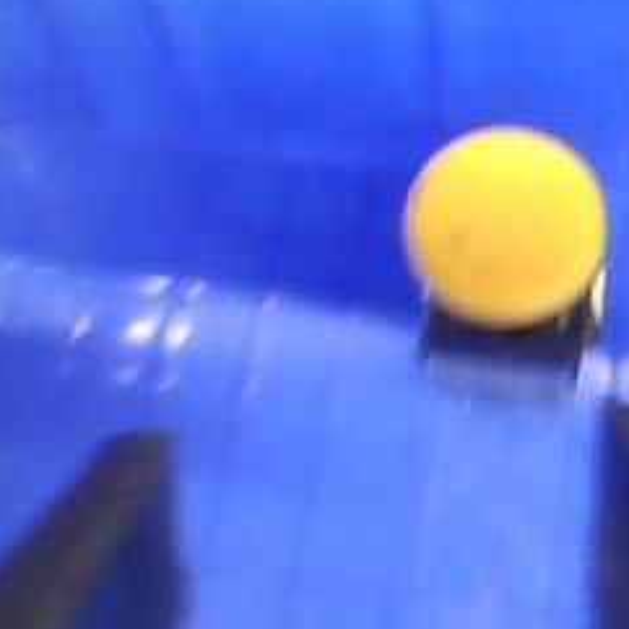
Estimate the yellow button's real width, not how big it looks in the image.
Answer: Approximately 3.7 cm
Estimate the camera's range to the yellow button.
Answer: Approximately 23.4 cm
